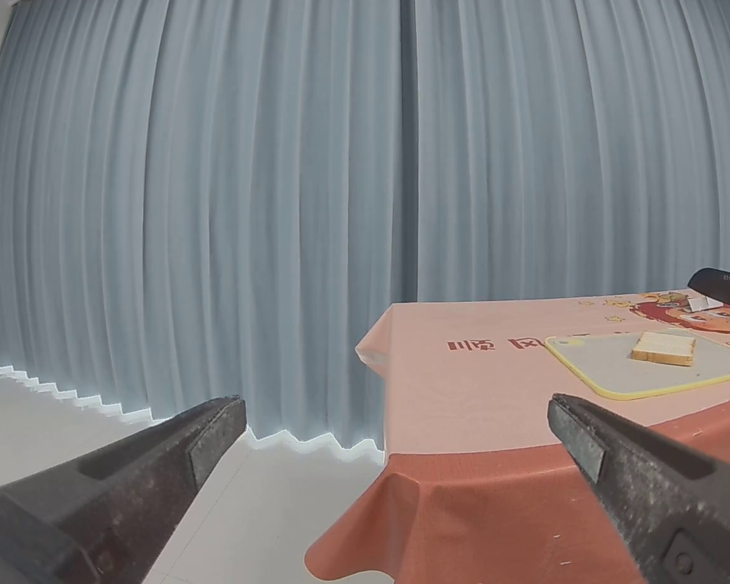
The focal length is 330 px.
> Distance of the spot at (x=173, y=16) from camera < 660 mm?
no
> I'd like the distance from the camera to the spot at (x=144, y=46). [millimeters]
1175
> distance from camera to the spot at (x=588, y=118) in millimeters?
1067
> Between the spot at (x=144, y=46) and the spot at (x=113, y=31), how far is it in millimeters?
312
